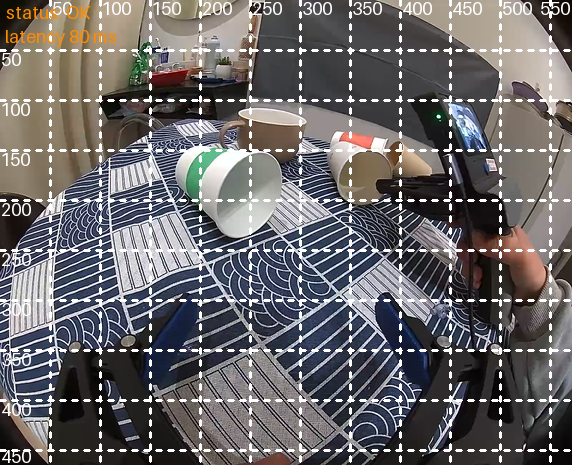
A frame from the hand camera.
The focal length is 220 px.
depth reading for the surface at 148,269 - 149 millimetres
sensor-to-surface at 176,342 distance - 81 millimetres
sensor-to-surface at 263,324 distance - 139 millimetres
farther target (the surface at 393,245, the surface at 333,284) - The surface at 393,245
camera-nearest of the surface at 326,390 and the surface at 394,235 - The surface at 326,390
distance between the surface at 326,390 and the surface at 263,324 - 62 millimetres
